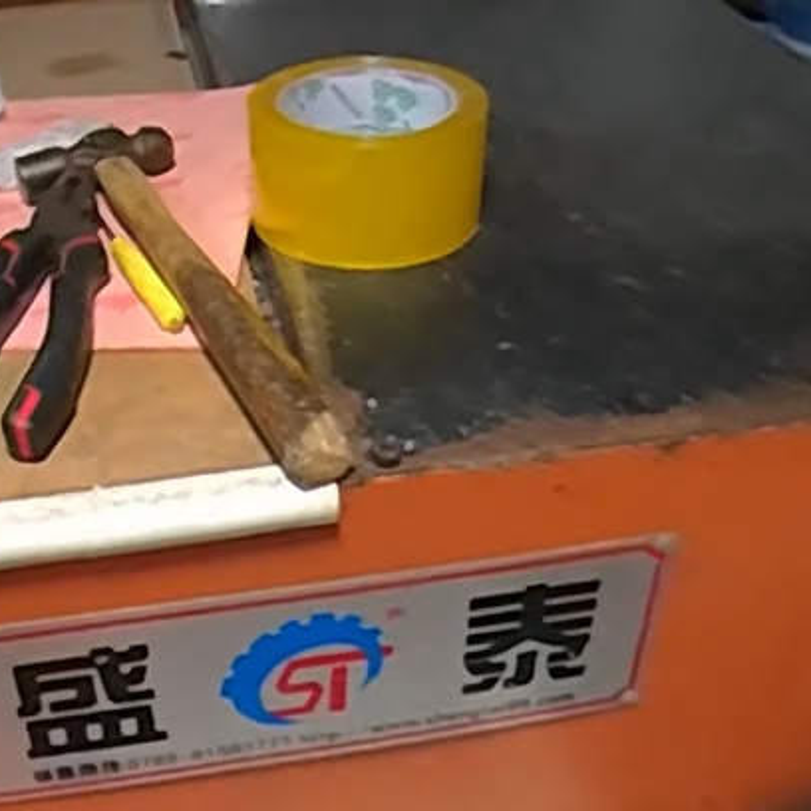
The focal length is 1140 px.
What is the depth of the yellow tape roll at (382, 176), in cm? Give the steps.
Opposite edges: (251, 162), (485, 162)
True size ≈ 10.6 cm
Apparent size = 485 − 251 = 234 px
Distance from the camera = focal length × true size / apparent size = 1140 × 10.6 / 234 = 51.6 cm
